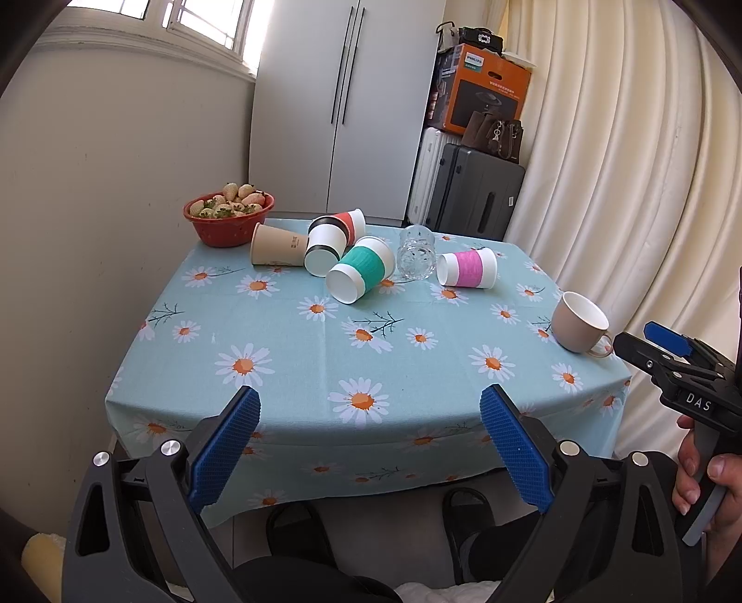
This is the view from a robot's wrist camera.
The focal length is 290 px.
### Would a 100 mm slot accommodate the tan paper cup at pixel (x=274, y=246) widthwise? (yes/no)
yes

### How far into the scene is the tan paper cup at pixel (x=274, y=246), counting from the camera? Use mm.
about 421 mm

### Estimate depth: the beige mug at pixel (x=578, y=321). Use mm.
about 356 mm

